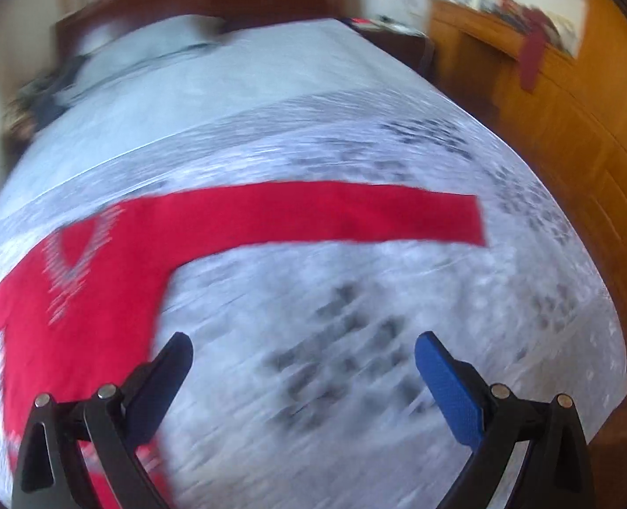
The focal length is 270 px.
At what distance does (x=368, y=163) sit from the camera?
1.256ft

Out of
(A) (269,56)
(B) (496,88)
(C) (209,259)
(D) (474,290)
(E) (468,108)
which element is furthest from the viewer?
(E) (468,108)

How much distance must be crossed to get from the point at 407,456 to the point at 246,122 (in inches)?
23.16

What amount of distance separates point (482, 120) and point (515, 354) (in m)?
1.860

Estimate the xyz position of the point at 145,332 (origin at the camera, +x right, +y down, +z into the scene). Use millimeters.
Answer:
(-200, 92, 267)

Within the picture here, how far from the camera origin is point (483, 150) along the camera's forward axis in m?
0.406

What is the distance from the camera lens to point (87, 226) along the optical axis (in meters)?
0.381

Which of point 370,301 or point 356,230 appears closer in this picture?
point 370,301

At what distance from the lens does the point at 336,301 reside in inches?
10.82

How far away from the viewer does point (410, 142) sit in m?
0.412

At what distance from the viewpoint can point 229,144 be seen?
45.3 cm

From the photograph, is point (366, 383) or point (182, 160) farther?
point (182, 160)

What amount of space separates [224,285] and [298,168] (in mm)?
205

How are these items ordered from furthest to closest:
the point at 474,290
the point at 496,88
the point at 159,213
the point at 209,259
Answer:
the point at 496,88, the point at 159,213, the point at 209,259, the point at 474,290

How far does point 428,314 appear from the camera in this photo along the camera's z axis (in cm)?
26.0

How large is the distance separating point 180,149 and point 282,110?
0.222 metres

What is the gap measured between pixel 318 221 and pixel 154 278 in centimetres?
22.5

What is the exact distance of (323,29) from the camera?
935 millimetres

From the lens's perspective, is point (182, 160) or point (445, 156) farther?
point (182, 160)

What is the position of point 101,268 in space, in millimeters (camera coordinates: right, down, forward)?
(-327, 20, 323)

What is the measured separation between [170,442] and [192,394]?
2.45 inches

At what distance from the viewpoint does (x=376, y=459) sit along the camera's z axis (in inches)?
7.43

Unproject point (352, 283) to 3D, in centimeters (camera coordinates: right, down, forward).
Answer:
(4.1, 3.0, 28.5)
